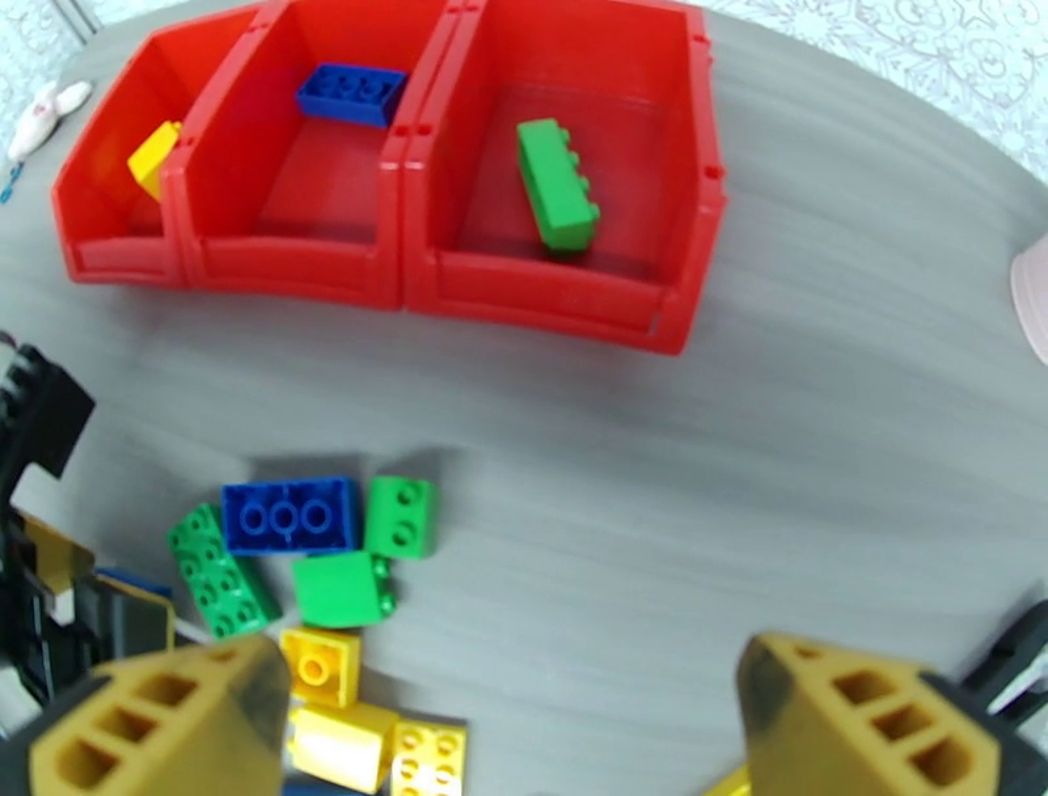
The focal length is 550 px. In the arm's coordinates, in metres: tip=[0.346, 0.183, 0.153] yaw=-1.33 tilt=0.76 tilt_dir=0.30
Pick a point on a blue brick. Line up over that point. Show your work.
Blue brick: at (311, 515)
Going straight down, the gripper lands at: (544, 604)
Error right in the image ≈ -0.099 m
Error up in the image ≈ 0.036 m
Image right, in the arm's axes = (cos(yaw), sin(yaw)) = (cos(-1.33), sin(-1.33)) = (0.238, -0.971)
Image up, in the arm's axes = (-sin(yaw), cos(yaw)) = (0.971, 0.238)
Move = error right · image right + error up · image up = -0.099 · (0.238, -0.971) + 0.036 · (0.971, 0.238) = (0.011, 0.105) m
Goal = tip + move = (0.346, 0.183) + (0.011, 0.105) = (0.357, 0.288) m
Length of the move = √(0.011² + 0.105²) = 0.106 m
Lined up before moving (within 0.02 m)? 0.106 ≥ 0.02, so no
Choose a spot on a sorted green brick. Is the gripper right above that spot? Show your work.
Sorted green brick: at (558, 191)
Going straight down, the gripper lands at: (544, 604)
Error right in the image ≈ 0.010 m
Error up in the image ≈ 0.176 m
Image right, in the arm's axes = (cos(yaw), sin(yaw)) = (cos(-1.33), sin(-1.33)) = (0.238, -0.971)
Image up, in the arm's axes = (-sin(yaw), cos(yaw)) = (0.971, 0.238)
Move = error right · image right + error up · image up = 0.010 · (0.238, -0.971) + 0.176 · (0.971, 0.238) = (0.173, 0.032) m
Goal = tip + move = (0.346, 0.183) + (0.173, 0.032) = (0.519, 0.215) m
Length of the move = √(0.173² + 0.032²) = 0.176 m
Lined up (within 0.02 m)? 0.176 ≥ 0.02, so no
